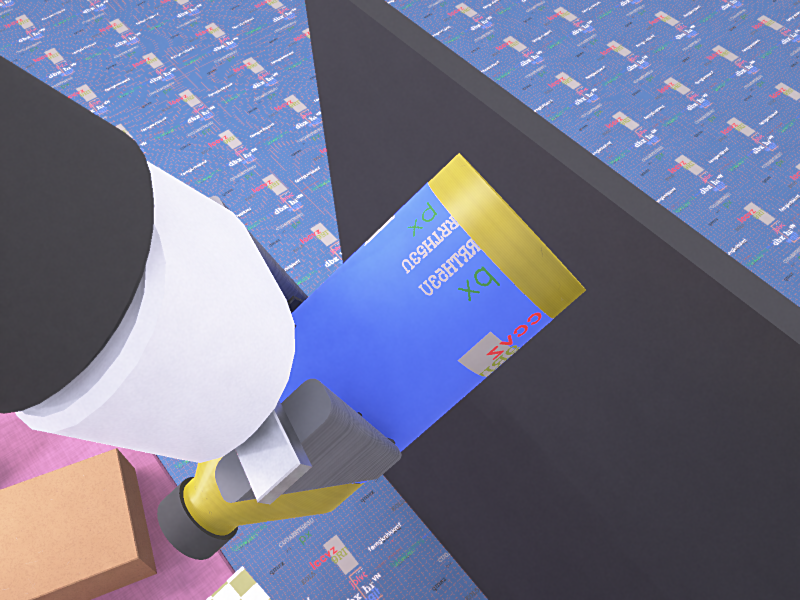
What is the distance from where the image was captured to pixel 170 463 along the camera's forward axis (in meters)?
1.48

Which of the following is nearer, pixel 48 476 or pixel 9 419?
pixel 48 476

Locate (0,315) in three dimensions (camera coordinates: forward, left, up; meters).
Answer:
(0.142, 0.076, -0.003)

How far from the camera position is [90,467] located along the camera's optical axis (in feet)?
1.91

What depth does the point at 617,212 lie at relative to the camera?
17.81 inches

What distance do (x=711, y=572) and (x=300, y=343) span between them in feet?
1.64

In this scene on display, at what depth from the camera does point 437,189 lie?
25.1 centimetres

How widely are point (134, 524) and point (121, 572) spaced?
0.112 ft

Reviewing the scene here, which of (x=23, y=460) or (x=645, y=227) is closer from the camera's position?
(x=645, y=227)

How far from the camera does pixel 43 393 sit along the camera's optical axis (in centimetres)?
16.2

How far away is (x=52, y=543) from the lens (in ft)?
1.80

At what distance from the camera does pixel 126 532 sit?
0.55 metres

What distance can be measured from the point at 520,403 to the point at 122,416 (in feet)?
1.95

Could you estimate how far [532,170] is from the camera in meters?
0.50

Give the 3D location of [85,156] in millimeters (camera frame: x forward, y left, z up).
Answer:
(154, 65, 29)

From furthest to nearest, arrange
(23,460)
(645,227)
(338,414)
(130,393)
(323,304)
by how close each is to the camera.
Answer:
(23,460) > (645,227) > (323,304) > (338,414) > (130,393)

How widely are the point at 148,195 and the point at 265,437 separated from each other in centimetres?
7.1
